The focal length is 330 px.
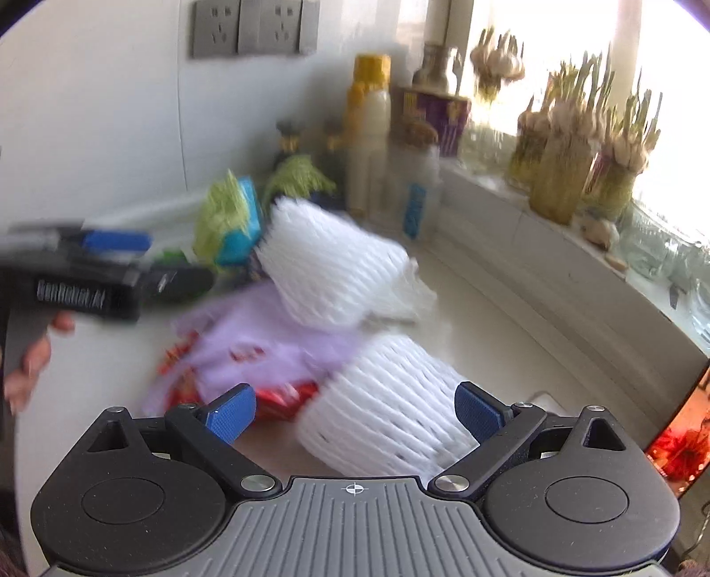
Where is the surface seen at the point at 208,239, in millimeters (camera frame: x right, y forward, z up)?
(-145, 292, 63)

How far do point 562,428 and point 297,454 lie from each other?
0.19m

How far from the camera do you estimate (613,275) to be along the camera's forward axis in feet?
0.85

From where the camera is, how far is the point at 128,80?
10.10 inches

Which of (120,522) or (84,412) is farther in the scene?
(84,412)

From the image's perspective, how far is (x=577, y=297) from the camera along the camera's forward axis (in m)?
0.30

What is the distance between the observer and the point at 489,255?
382 mm

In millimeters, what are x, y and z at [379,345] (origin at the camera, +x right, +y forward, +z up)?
(13, 208, -26)

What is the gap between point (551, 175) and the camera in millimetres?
305

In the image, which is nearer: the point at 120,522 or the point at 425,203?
the point at 120,522

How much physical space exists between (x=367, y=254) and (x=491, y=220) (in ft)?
0.72

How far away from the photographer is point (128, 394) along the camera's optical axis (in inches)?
9.03

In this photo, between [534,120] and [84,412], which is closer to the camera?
[84,412]

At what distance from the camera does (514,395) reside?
275 mm

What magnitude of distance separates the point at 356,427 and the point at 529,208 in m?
0.32

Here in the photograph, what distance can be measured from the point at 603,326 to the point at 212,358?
361mm

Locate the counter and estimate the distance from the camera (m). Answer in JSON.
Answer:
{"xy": [510, 337], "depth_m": 0.331}

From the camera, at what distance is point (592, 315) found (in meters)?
0.29
